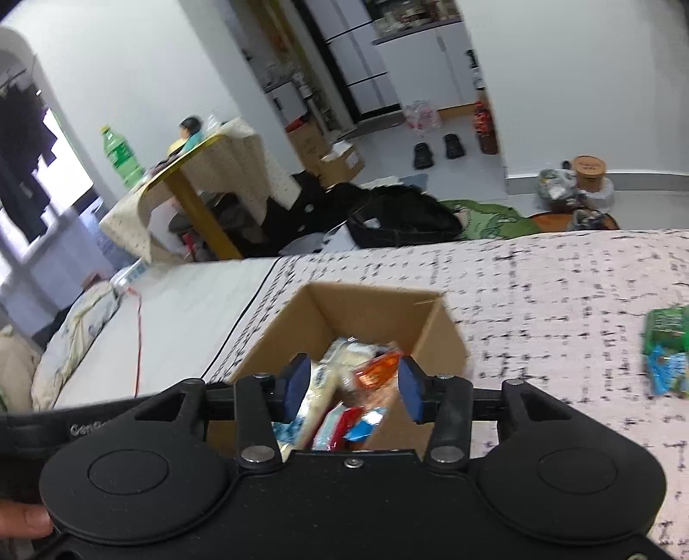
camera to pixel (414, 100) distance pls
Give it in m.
2.14 m
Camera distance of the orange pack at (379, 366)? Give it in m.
0.29 m
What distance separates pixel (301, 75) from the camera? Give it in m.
2.49 m
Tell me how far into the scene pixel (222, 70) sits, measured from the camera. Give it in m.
1.27 m
